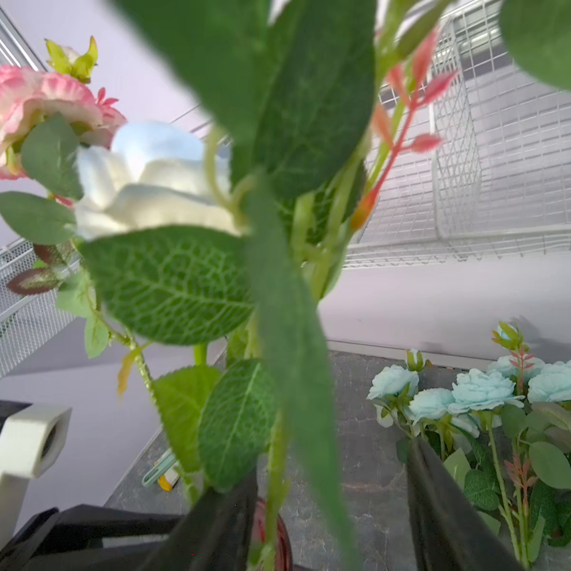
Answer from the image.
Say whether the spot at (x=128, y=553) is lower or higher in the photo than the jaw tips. Lower
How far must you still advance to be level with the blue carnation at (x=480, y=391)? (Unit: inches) 8.0 in
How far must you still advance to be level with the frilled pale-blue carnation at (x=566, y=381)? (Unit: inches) 6.6 in
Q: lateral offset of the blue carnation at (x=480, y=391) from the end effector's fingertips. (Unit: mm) Right: 166 mm
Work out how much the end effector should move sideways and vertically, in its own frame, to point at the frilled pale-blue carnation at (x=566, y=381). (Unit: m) Right: 0.223 m, down: 0.127 m
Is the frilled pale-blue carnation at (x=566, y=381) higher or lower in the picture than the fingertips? Higher
